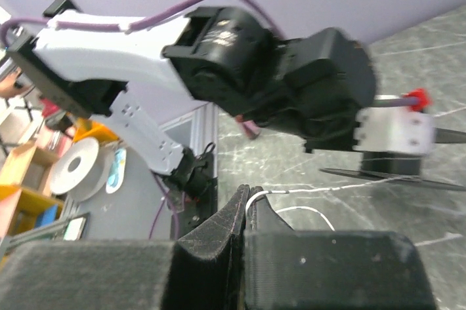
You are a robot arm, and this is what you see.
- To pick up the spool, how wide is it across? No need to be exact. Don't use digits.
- nineteen centimetres
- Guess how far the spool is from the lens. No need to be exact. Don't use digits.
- eighty-six centimetres
